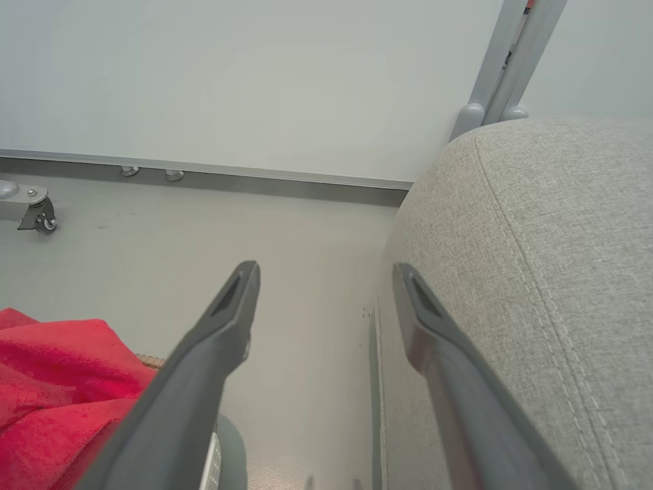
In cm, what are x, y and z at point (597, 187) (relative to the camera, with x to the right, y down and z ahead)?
(16.3, -3.5, 20.4)

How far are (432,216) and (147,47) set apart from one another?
0.536 meters

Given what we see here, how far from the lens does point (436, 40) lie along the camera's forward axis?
1.646 feet

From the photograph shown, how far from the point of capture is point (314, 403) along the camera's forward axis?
17.53 inches

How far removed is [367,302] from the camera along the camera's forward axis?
1.869 ft

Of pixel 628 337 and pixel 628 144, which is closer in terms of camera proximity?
pixel 628 337

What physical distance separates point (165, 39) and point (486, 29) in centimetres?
47.5

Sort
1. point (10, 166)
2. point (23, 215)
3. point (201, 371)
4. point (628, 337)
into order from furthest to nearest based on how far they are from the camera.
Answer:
1. point (10, 166)
2. point (23, 215)
3. point (628, 337)
4. point (201, 371)

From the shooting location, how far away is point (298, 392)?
45.5 cm

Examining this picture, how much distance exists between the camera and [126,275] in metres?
0.580

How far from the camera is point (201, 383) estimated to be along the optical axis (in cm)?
6.9

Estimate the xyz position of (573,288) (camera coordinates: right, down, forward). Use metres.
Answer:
(0.122, 0.022, 0.165)

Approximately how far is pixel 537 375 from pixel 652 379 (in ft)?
0.135

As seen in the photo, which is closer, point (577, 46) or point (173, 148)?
point (577, 46)

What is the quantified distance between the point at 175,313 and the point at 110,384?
0.978ft

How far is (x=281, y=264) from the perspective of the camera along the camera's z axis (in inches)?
24.43

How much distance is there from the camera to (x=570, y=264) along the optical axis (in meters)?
0.174
